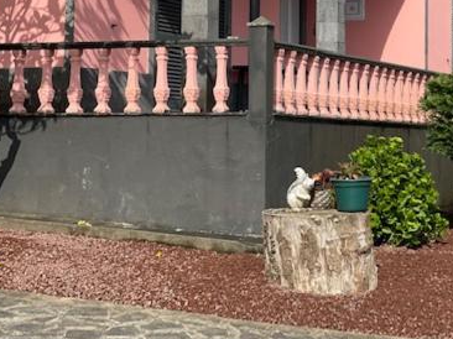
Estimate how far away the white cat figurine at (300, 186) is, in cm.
867.2
